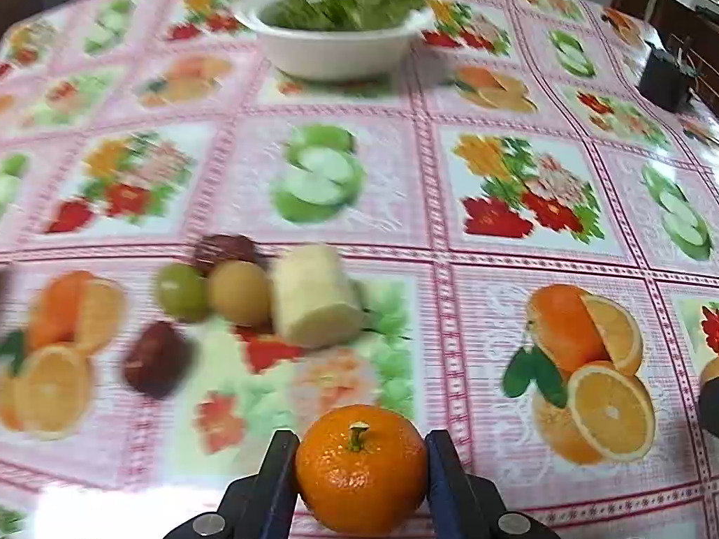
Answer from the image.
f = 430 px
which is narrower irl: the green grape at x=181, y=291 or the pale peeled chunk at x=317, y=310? The green grape.
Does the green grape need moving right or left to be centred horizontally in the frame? Right.
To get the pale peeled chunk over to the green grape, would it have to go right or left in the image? Left.
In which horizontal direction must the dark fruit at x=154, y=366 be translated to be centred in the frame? Right.
